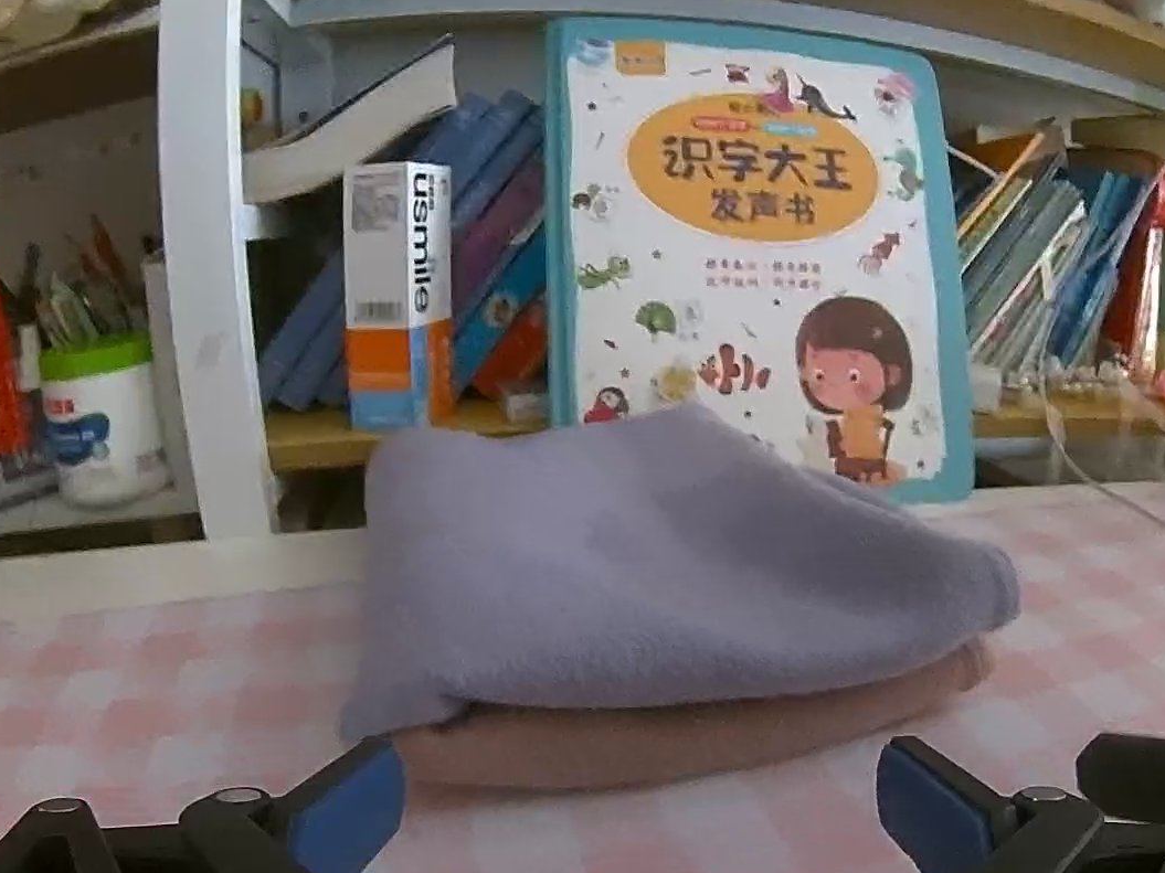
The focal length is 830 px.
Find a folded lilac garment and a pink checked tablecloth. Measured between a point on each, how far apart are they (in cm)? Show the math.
Folded lilac garment: at (642, 583), depth ≈ 22.9 cm
Pink checked tablecloth: at (34, 704), depth ≈ 25.0 cm
Offset across the image ≈ 23.9 cm
Depth offset = 25.0 − 22.9 = 2.1 cm
Distance = √(offset across the image² + depth offset²) = √(23.9² + 2.1²) = 24.0 cm
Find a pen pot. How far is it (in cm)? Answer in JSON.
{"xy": [101, 417], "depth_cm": 41.8}
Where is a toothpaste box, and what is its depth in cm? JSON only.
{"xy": [399, 296], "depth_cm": 40.3}
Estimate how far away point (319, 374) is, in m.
0.468
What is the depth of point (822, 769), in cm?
23.8
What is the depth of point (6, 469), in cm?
44.8
